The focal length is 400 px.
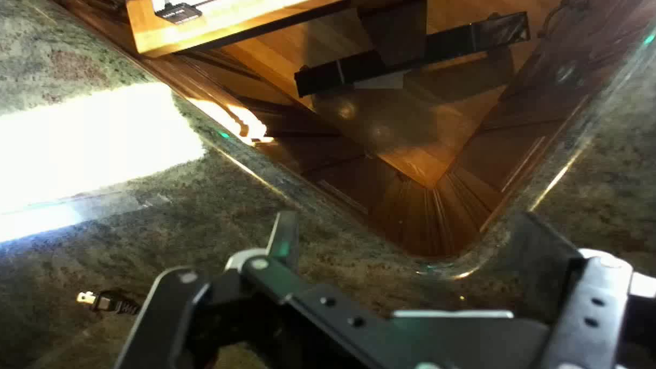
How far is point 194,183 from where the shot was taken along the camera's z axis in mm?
354

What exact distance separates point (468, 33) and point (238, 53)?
66.7 centimetres

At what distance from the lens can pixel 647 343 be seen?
0.11 meters

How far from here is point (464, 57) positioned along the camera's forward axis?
108.0cm

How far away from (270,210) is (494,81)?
0.93m

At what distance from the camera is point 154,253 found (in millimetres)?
372

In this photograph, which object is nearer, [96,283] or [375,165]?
[96,283]

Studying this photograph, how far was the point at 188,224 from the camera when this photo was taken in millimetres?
360

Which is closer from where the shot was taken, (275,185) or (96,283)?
(275,185)

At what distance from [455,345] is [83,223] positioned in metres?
0.40

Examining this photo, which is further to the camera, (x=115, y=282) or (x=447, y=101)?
(x=447, y=101)

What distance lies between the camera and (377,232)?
1.132 feet

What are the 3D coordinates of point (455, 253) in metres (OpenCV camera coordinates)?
(0.104, 0.057, 0.324)

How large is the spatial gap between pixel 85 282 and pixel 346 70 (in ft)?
2.93

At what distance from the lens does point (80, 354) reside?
408mm

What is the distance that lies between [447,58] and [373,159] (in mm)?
330

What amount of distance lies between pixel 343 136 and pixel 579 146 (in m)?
0.92

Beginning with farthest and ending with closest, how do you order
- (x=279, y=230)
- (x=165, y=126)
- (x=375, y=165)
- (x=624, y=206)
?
(x=375, y=165)
(x=165, y=126)
(x=624, y=206)
(x=279, y=230)

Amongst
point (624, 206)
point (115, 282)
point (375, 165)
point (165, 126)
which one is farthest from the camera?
point (375, 165)

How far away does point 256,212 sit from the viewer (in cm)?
34.3

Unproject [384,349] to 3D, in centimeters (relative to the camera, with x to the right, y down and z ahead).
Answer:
(1.0, 3.1, 7.4)

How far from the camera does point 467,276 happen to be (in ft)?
1.02

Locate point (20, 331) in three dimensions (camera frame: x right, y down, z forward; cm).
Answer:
(-32.9, 15.8, 42.3)
